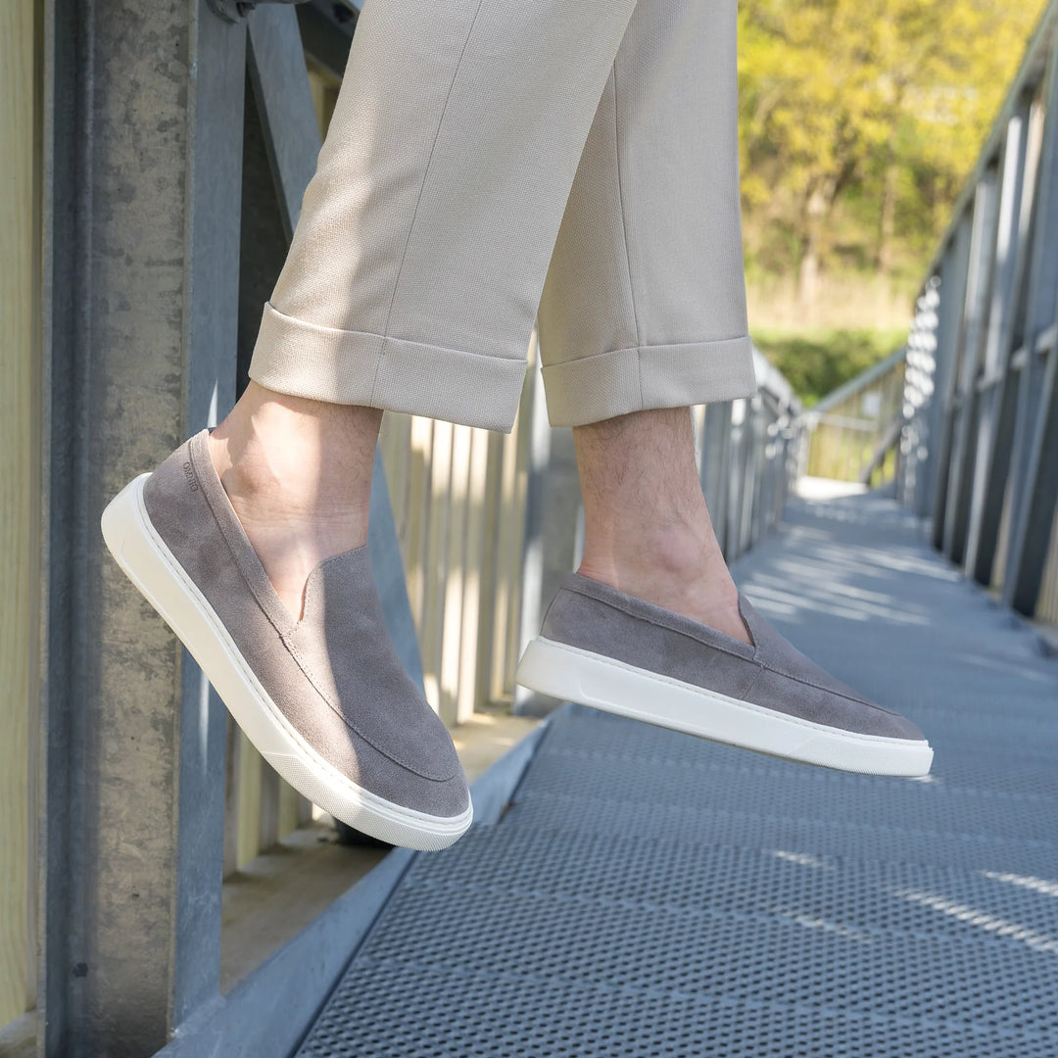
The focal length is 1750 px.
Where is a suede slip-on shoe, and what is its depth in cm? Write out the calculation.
Pixel: (290, 661)
Endpoints: (134, 480), (455, 839)
Size in the image = √((455 − 134)² + (839 − 480)²) = 482 px
Physical size ≈ 28.0 cm
Distance from the camera = focal length × physical size ÷ size in the image = 1750 × 28.0 ÷ 482 = 101.7 cm
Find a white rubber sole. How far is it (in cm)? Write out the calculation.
Pixel: (711, 713)
Endpoints: (520, 662), (927, 770)
Size in the image = √((927 − 520)² + (770 − 662)²) = 421 px
Physical size ≈ 29.2 cm
Distance from the camera = focal length × physical size ÷ size in the image = 1750 × 29.2 ÷ 421 = 121.4 cm
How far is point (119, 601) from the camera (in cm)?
107.8
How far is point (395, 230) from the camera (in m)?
0.969
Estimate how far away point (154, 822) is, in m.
1.075
